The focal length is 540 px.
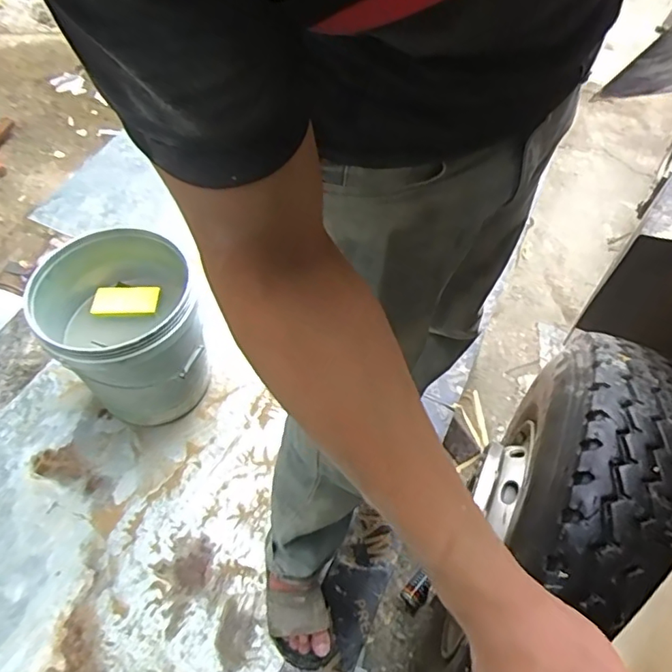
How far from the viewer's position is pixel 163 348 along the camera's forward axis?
0.97 meters

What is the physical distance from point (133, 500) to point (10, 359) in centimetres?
47.7

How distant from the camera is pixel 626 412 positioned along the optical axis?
0.92m

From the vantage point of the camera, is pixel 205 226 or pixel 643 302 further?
pixel 643 302

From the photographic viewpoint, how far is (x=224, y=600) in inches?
38.72

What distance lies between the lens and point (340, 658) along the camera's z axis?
3.057 feet

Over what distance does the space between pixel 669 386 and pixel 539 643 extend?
0.86 metres

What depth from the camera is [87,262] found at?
1.08 m

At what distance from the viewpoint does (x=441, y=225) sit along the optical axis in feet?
1.66

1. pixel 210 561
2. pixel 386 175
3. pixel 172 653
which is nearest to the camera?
pixel 386 175

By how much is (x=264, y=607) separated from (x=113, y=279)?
72.0 centimetres

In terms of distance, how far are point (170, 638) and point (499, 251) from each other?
84.1cm

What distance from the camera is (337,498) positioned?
2.348 ft

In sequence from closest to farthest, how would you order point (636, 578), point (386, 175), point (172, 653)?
point (386, 175), point (636, 578), point (172, 653)

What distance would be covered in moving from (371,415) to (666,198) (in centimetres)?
103.7

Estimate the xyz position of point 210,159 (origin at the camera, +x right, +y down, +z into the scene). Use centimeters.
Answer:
(-5.3, -7.5, 23.1)

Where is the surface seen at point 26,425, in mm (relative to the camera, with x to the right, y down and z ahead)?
(-662, 192, 1163)

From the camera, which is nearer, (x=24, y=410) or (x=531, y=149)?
(x=531, y=149)

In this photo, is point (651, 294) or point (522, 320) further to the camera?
point (522, 320)

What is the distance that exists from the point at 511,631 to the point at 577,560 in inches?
24.38

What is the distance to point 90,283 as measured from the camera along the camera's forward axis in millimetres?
1114

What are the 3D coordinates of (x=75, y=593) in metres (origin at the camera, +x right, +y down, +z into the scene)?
(-0.469, 0.463, 0.979)

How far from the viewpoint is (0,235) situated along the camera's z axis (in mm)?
2284
